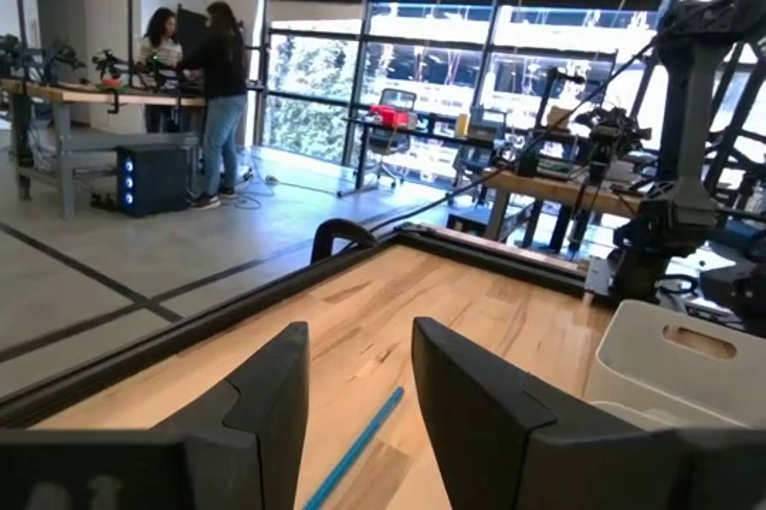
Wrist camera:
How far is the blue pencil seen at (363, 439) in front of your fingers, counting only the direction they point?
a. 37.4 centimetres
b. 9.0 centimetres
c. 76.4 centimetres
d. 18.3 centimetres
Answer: d
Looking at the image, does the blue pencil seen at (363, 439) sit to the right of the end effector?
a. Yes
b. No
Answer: a
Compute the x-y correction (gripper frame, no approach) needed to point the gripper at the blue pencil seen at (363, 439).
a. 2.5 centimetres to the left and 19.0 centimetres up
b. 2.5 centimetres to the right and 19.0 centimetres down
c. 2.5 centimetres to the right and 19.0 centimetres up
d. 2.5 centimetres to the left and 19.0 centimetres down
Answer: b
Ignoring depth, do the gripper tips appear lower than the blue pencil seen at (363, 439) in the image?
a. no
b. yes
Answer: a
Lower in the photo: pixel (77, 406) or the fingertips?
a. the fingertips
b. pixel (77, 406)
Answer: b
